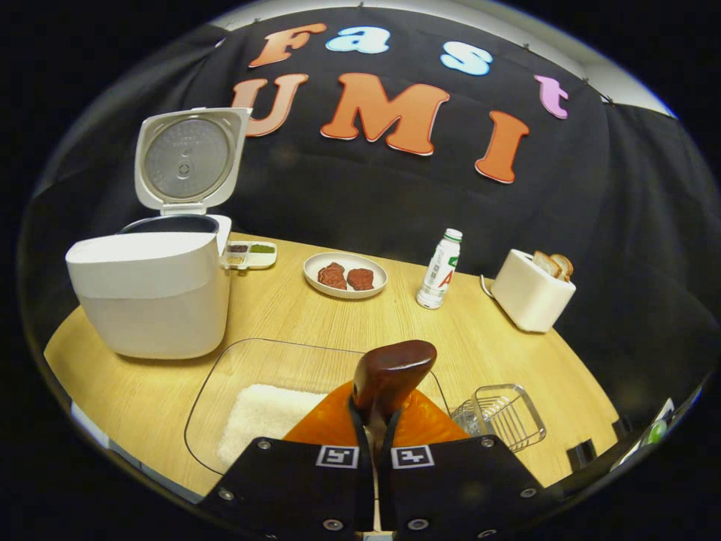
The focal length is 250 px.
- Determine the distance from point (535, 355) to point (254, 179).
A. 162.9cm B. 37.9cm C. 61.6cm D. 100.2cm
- D
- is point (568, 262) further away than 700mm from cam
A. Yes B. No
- B
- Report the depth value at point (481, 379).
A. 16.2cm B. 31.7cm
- B
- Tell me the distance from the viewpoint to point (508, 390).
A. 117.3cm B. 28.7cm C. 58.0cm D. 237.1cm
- B
